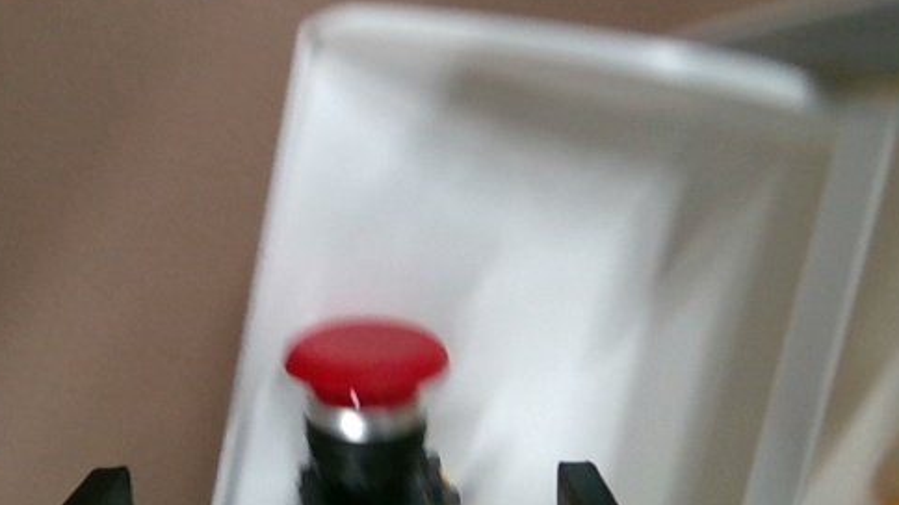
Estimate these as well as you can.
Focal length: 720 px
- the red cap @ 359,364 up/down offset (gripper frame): up 2.3 cm
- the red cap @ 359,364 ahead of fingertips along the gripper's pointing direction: 1.0 cm
